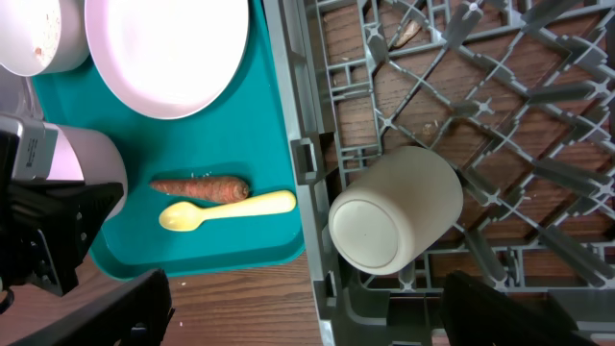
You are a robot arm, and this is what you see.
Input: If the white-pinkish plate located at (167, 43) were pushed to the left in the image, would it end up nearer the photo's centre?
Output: No.
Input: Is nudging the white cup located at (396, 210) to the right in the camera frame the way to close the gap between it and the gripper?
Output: No.
